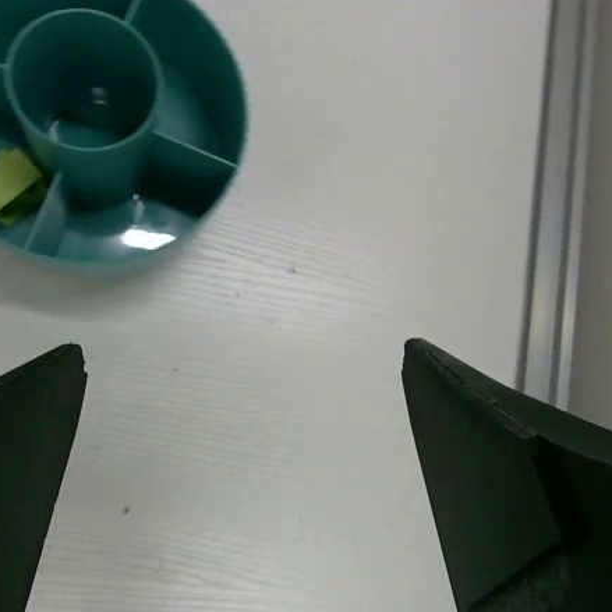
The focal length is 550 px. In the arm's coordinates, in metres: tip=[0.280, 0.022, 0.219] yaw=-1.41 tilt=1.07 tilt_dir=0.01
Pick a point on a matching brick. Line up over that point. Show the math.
Matching brick: at (2, 183)
Where the gripper would land: (175, 369)
Gap right in the picture ≈ -0.092 m
Gap up in the picture ≈ 0.089 m
Picture right, in the arm's axes = (cos(yaw), sin(yaw)) = (cos(-1.41), sin(-1.41)) = (0.160, -0.987)
Picture up, in the arm's axes = (-sin(yaw), cos(yaw)) = (0.987, 0.160)
Move = gap right * picture right + gap up * picture up = -0.092 * (0.160, -0.987) + 0.089 * (0.987, 0.160) = (0.073, 0.105) m
Target = tip + move = (0.280, 0.022) + (0.073, 0.105) = (0.353, 0.127) m
Length of the move = sqrt(0.073^2 + 0.105^2) = 0.128 m
Lined up already (within 0.02 m)? 0.128 >= 0.02, so no
